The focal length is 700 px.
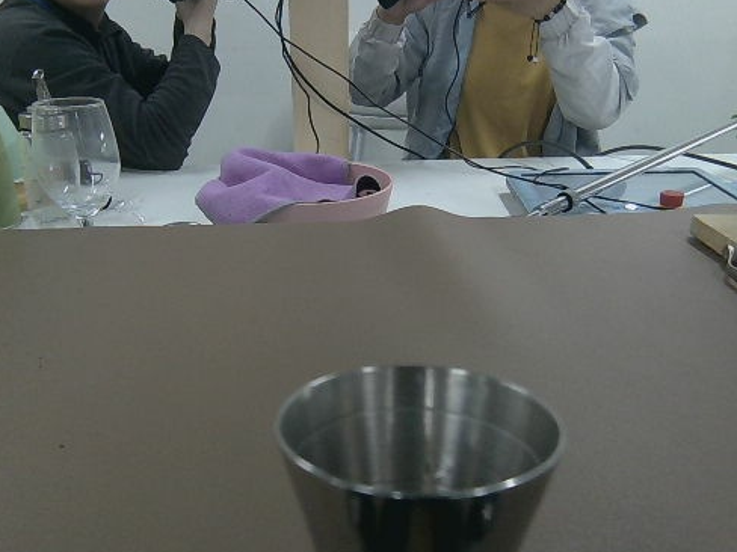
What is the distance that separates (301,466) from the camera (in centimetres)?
14.4

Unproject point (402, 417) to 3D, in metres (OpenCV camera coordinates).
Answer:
(0.009, 0.038, 0.189)

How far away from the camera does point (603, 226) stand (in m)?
0.600

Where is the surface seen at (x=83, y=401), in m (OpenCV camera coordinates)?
(-0.140, 0.062, 0.341)

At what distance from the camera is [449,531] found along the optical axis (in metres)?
0.136

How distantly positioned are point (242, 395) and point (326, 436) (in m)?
0.179

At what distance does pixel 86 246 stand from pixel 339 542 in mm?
466

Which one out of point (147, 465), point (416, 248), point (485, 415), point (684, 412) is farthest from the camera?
point (416, 248)

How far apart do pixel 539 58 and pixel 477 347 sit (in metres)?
1.044

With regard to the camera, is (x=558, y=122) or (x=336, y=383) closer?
(x=336, y=383)

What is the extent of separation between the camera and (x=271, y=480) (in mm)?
288

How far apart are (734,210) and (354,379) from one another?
555 millimetres

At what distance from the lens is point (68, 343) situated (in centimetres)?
39.9

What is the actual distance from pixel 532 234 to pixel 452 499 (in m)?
0.471

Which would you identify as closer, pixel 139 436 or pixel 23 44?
pixel 139 436

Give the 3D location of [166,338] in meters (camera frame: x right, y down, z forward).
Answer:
(-0.117, 0.036, 0.406)

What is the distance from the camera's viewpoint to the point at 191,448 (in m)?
0.307

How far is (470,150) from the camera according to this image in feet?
4.560

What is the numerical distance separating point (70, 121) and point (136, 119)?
55.9 centimetres

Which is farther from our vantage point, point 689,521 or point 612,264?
point 612,264

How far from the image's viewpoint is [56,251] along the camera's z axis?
53.8 cm

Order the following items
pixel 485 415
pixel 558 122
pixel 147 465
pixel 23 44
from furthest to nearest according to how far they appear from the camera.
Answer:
pixel 558 122 → pixel 23 44 → pixel 147 465 → pixel 485 415

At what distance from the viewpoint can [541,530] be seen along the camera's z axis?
0.263m
